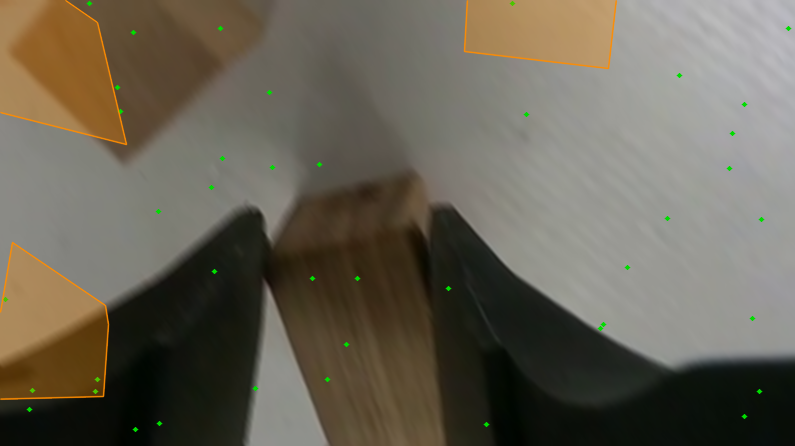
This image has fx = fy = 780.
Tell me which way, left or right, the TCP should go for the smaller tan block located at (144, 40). Left.
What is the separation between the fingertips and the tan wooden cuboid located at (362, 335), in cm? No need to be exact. 2 centimetres.
